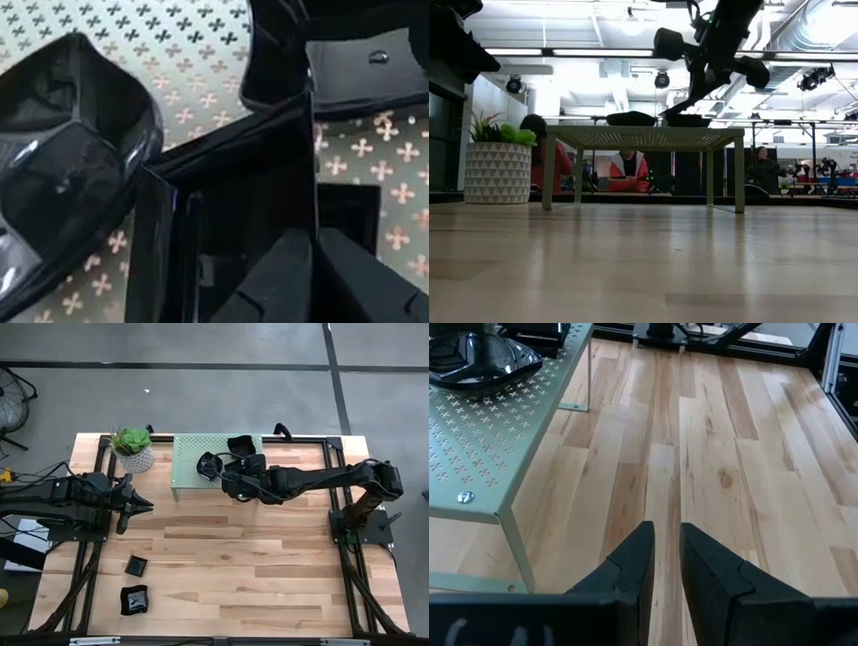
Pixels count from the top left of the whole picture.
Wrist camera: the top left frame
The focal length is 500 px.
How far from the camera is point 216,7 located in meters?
0.230

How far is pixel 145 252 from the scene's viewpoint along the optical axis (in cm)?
13.8

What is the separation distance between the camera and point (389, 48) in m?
0.188

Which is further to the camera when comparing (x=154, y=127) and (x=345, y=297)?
(x=154, y=127)

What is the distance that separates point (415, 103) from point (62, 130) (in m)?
0.122

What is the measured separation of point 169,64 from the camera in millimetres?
220

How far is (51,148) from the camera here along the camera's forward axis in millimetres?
185

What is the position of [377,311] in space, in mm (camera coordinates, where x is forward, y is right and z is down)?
(66, 22, 20)

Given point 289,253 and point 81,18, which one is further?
point 81,18

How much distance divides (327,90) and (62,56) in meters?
0.102

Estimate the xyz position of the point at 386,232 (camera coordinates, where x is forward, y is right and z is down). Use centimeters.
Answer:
(15.7, 5.6, 2.3)

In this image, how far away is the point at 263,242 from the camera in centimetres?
12.6

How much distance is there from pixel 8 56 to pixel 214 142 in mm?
161

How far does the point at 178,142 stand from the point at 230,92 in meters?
0.029

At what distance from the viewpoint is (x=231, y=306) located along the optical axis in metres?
0.070

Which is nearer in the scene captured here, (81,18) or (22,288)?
(22,288)

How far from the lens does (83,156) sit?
0.178m

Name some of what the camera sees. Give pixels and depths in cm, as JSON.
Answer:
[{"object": "square mini plate", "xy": [183, 253], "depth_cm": 13.7}]
